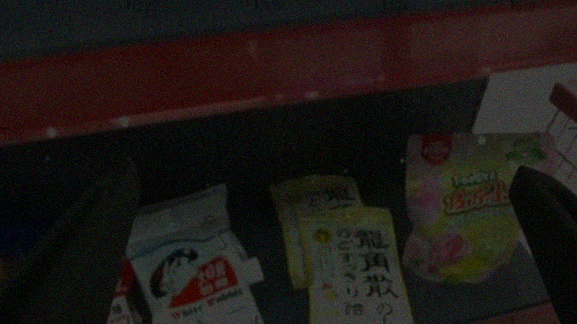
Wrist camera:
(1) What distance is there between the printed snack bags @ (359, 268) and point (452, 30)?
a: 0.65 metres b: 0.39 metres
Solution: b
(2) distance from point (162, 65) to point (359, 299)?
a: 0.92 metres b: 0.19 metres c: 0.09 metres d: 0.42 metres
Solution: d
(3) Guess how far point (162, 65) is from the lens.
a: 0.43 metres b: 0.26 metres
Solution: b
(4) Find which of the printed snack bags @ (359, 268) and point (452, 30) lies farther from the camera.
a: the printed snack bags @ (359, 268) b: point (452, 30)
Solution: a
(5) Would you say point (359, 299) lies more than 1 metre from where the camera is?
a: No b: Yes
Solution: a
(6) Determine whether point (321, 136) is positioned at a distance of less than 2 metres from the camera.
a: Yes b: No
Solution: a
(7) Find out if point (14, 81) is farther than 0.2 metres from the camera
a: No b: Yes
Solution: b
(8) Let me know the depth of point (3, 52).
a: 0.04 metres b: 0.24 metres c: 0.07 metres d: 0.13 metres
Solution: b
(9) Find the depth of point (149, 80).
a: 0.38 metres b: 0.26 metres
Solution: b
